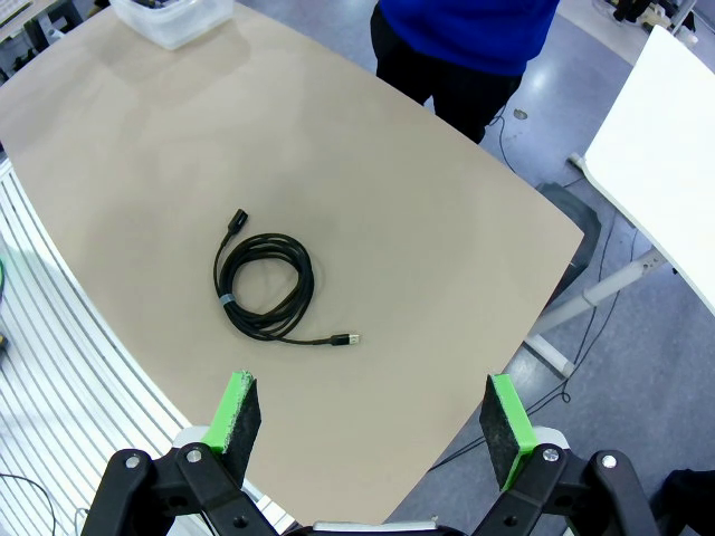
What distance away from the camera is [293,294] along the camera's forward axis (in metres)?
0.505

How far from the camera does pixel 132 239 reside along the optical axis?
524 mm

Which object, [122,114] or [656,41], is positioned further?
[656,41]

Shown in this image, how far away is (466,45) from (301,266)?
0.536m

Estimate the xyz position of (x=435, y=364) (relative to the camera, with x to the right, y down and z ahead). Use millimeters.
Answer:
(97, 112, 503)

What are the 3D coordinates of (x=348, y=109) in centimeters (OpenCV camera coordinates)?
(-1.7, -27.7, 64.1)

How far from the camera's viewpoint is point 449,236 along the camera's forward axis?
0.571 metres

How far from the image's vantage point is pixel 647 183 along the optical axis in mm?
688

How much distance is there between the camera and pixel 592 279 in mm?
1594

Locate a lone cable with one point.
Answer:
[265, 285]

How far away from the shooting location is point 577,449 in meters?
1.318

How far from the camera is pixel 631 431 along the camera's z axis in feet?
4.439

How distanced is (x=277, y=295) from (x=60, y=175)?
454mm

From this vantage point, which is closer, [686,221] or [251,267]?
[251,267]

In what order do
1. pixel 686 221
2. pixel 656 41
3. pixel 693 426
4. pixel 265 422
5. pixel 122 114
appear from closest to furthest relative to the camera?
pixel 265 422, pixel 122 114, pixel 686 221, pixel 656 41, pixel 693 426

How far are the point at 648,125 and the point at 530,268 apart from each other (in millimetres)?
605

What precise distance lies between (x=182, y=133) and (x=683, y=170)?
1066 millimetres

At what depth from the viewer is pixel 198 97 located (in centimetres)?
62.9
